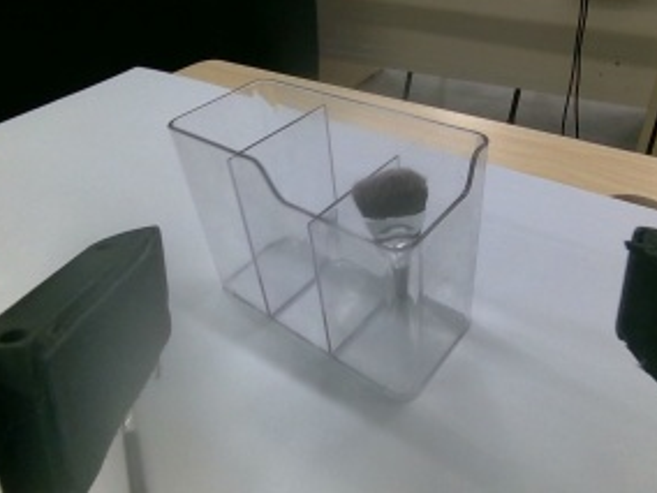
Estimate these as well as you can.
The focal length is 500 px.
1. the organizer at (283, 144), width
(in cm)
13.2 centimeters
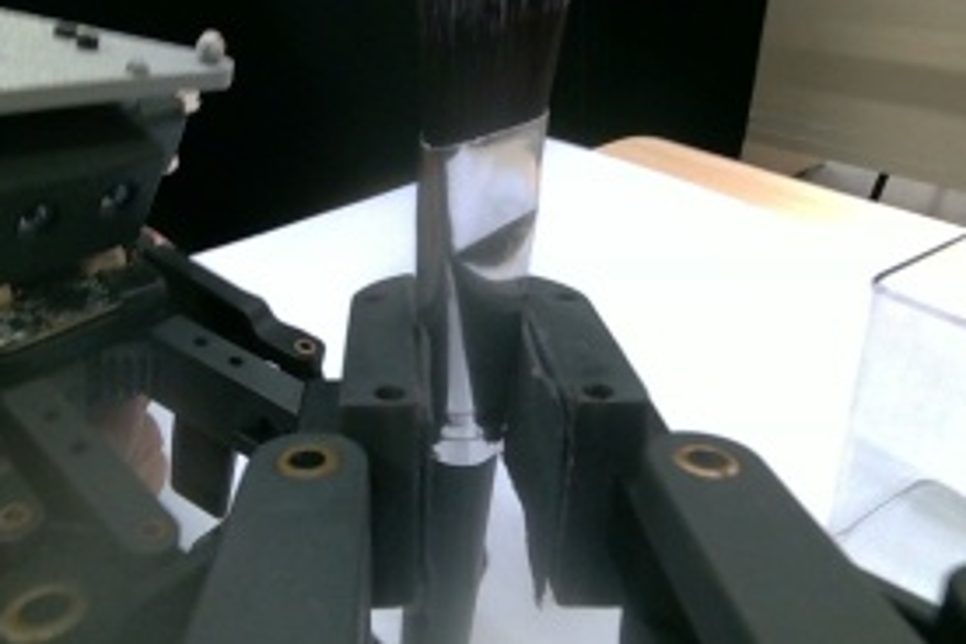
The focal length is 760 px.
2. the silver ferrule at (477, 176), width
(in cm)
1.2 centimeters
